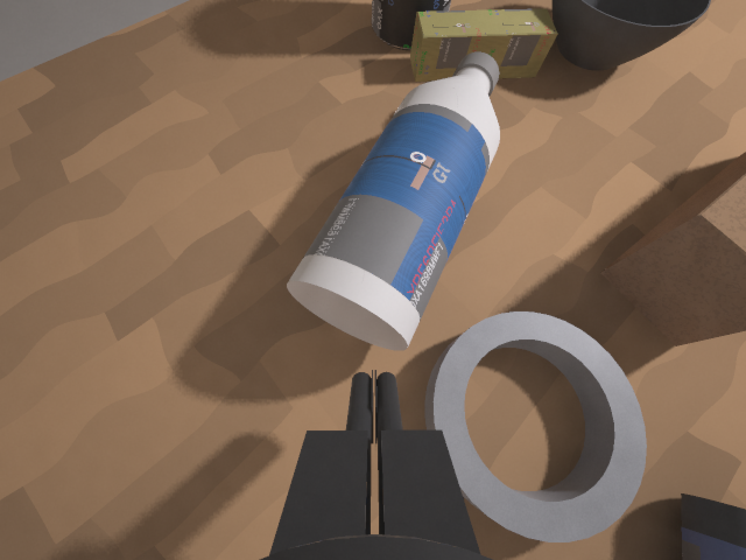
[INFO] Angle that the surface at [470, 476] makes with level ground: 0 degrees
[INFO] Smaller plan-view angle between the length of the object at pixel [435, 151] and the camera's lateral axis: 64 degrees
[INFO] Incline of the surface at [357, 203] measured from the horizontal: 31 degrees
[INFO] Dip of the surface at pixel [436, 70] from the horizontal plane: 90 degrees
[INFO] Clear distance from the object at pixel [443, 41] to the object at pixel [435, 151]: 2.8 centimetres
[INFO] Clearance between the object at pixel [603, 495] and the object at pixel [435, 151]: 2.1 centimetres
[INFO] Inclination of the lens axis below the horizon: 68 degrees
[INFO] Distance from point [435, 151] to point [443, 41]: 14.2 centimetres
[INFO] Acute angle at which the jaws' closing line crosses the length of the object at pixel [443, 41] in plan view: 6 degrees
